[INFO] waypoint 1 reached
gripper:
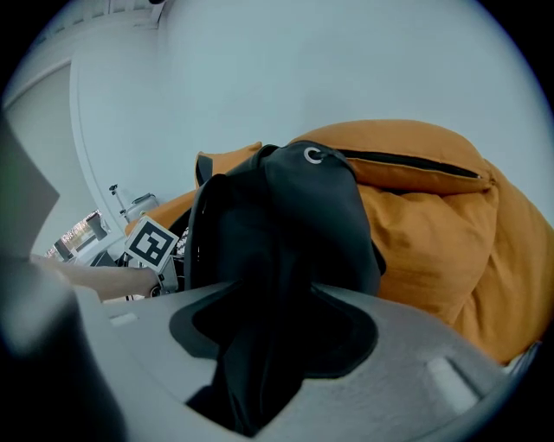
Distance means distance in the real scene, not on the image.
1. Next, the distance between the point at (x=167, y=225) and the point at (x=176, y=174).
~88.8 cm
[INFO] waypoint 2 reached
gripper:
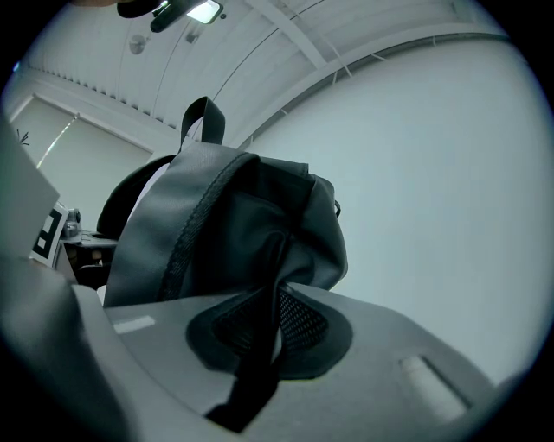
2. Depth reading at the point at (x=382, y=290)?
~30.5 cm
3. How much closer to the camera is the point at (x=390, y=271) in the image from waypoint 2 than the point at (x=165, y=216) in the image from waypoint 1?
35.7 cm
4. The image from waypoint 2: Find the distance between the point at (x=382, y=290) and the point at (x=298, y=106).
~157.7 cm
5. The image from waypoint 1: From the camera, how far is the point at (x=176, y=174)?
~121.1 cm
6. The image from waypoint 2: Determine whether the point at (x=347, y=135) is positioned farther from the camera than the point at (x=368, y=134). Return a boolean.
true
